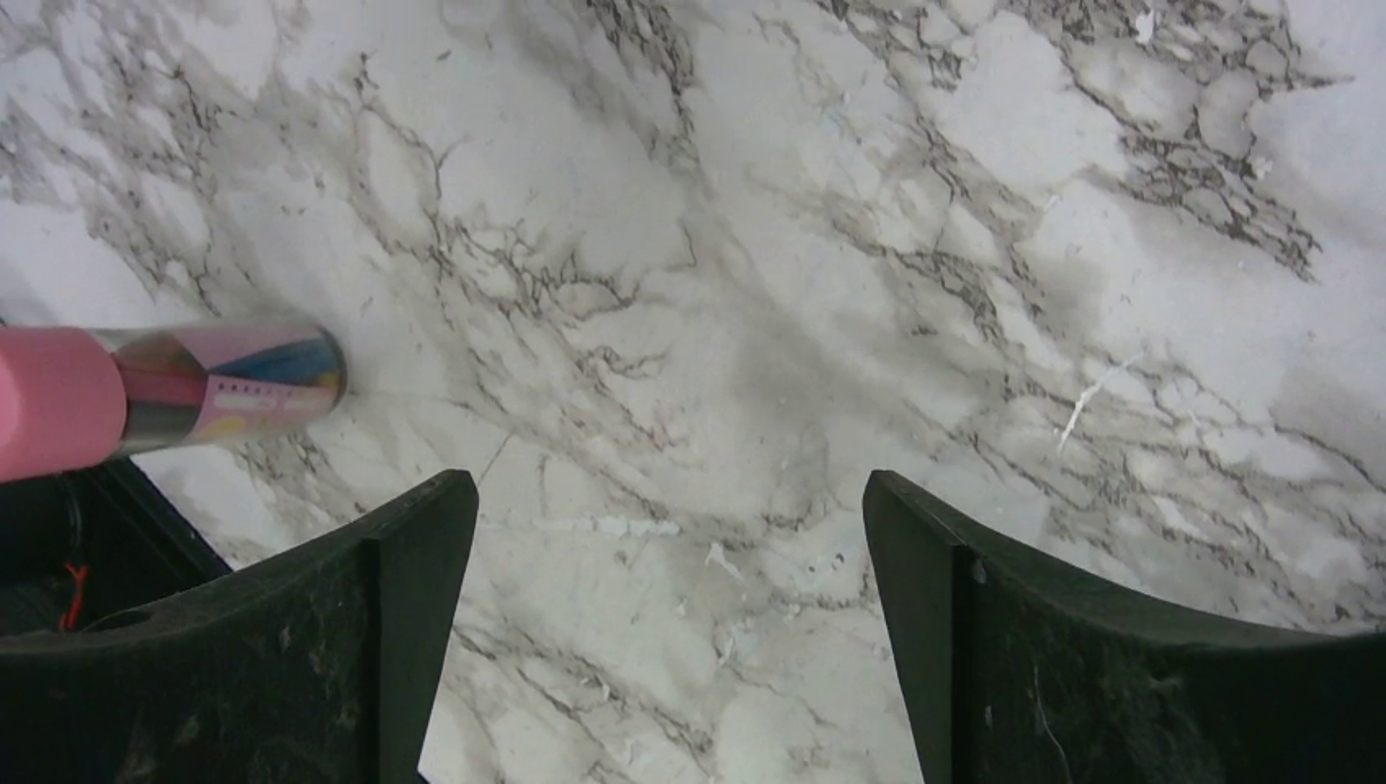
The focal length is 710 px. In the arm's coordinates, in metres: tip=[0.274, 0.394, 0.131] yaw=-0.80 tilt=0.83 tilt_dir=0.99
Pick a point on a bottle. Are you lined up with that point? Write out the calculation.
Bottle: at (113, 392)
Spot straight below the gripper: (756, 425)
Gap right in the picture: about -0.174 m
Gap up in the picture: about 0.018 m
Picture right, in the arm's axes = (cos(yaw), sin(yaw)) = (cos(-0.80), sin(-0.80)) = (0.697, -0.717)
Picture up, in the arm's axes = (-sin(yaw), cos(yaw)) = (0.717, 0.697)
Move = gap right * picture right + gap up * picture up = -0.174 * (0.697, -0.717) + 0.018 * (0.717, 0.697) = (-0.108, 0.137) m
Goal = tip + move = (0.274, 0.394) + (-0.108, 0.137) = (0.166, 0.531) m
Length of the move = sqrt((-0.108)^2 + 0.137^2) = 0.174 m
Lined up (within 0.02 m)? 0.174 >= 0.02, so no
